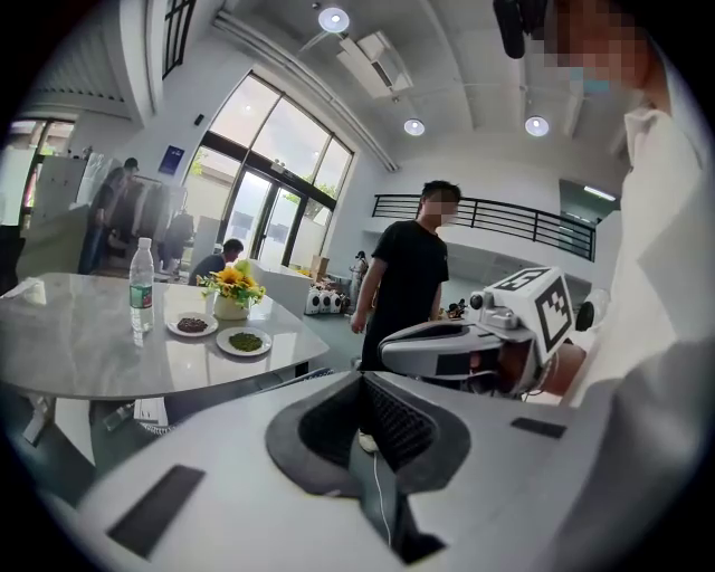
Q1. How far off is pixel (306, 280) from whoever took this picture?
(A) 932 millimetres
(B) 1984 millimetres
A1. B

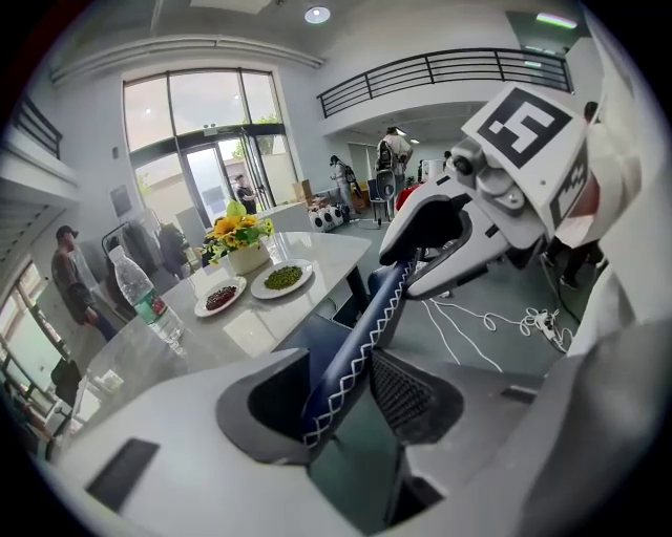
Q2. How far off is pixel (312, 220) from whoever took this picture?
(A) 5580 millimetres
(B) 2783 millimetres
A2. B

